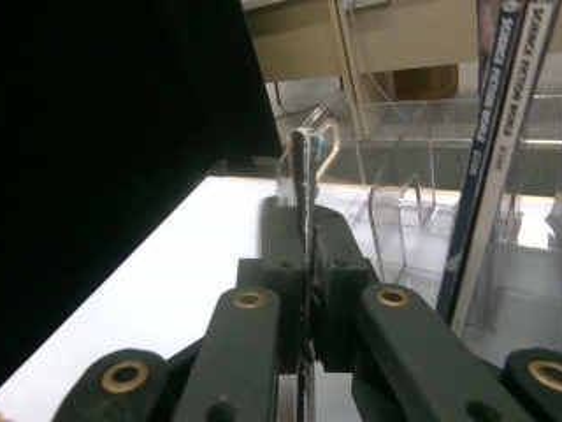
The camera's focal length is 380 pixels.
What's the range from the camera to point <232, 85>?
147.9 centimetres
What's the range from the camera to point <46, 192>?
116.2 centimetres
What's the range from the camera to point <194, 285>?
44.1 centimetres
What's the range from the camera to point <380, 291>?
7.3 centimetres
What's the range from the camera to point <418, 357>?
5.6 centimetres
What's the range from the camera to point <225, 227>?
51.3 centimetres
